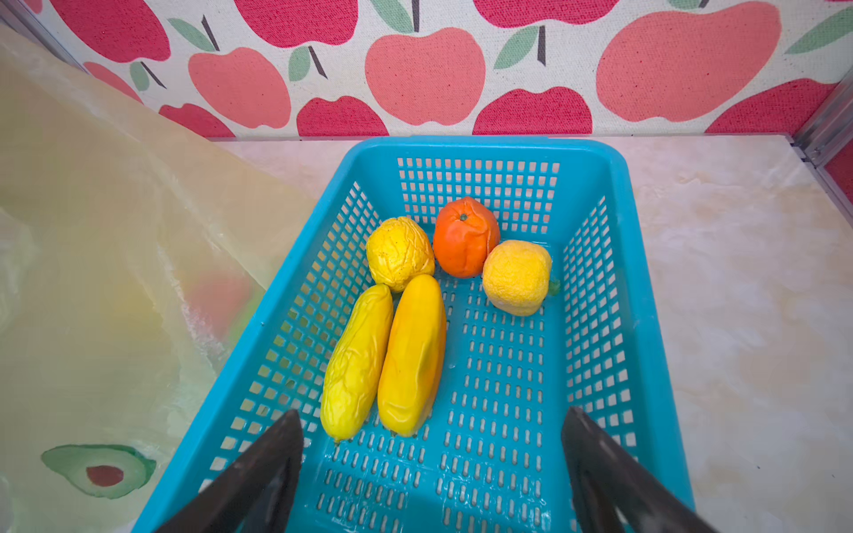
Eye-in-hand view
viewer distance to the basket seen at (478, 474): 22.9 centimetres
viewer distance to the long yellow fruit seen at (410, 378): 23.0 centimetres
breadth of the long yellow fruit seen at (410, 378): 4.7 centimetres
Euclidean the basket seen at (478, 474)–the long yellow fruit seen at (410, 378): 8.6 centimetres
